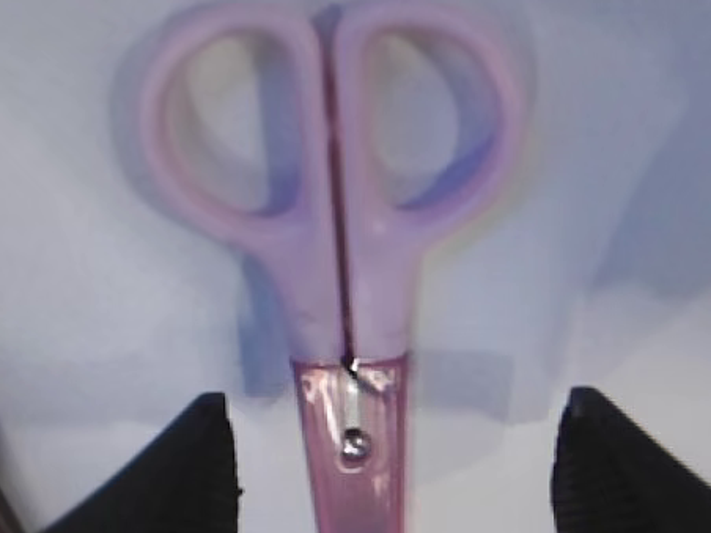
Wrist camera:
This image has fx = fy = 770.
Input: Please tell me the depth of the spot at (95, 202) as seen from the camera. Measure in meters.
Output: Approximately 0.117 meters.
Input: Can you tell how far the pink scissors at pixel (346, 376) is from the camera (meters)?
Output: Looks like 0.125 meters.
Input: How long would a straight line from the ruler at pixel (146, 322) to the spot at (589, 158) be (meters)?
Output: No ruler in view, so I can't say.
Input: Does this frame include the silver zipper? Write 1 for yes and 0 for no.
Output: 0
